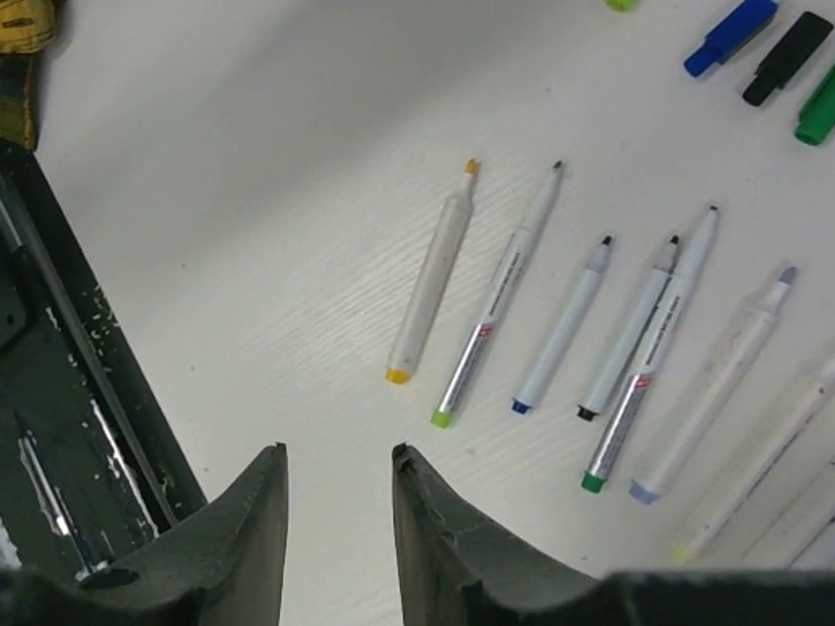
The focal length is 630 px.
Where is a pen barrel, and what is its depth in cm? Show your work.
Pixel: (457, 211)
Edge pixels: (400, 371), (462, 197)
Span in the image = √((462 - 400)² + (371 - 197)²) = 185 px
Actual span ≈ 8.8 cm
Distance from the camera = focal length · actual span / span in the image = 630 · 8.8 / 185 = 30.0 cm
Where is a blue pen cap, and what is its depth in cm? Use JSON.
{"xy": [730, 28], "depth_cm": 24.8}
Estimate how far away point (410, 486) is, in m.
0.115
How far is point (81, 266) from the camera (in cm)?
40.0
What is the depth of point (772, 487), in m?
0.258
